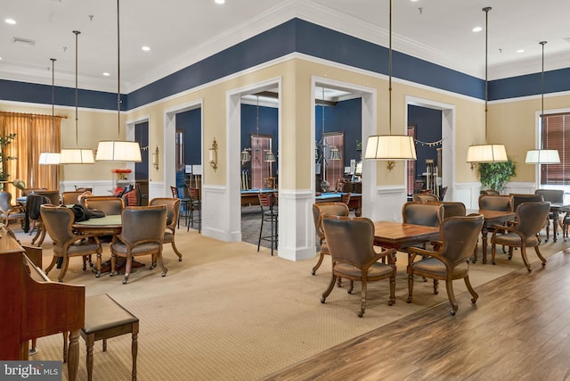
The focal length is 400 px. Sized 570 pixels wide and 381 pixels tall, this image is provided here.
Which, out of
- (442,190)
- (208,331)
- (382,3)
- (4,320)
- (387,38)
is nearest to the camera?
(4,320)

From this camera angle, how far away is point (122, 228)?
4676 millimetres

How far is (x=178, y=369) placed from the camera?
8.76 feet

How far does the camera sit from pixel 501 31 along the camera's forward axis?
7.08 metres

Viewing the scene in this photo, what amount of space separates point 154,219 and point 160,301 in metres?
1.07

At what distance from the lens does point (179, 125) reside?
43.2 feet

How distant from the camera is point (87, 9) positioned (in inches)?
238

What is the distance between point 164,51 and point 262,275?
5397mm

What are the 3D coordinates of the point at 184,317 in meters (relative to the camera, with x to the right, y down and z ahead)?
(-0.92, 1.16, 3.64)

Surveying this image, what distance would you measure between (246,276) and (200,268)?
30.0 inches

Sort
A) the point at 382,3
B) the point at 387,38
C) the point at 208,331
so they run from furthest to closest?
the point at 387,38, the point at 382,3, the point at 208,331

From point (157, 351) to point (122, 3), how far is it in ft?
16.6

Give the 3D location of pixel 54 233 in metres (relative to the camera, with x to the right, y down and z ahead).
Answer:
(-2.68, 0.50, 4.61)

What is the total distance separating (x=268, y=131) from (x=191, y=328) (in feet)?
36.4

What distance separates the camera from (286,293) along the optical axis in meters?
4.32

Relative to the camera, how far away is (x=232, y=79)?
7.01 metres

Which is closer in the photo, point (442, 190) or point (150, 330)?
point (150, 330)

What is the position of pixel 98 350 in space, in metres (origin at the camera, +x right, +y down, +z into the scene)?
(-1.38, 1.18, 2.94)

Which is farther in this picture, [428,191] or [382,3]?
[428,191]

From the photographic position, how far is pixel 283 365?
2.73 m

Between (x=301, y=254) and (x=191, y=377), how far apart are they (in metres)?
3.42

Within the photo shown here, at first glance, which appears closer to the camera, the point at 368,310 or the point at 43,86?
the point at 368,310

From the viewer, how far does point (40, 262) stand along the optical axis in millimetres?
2787
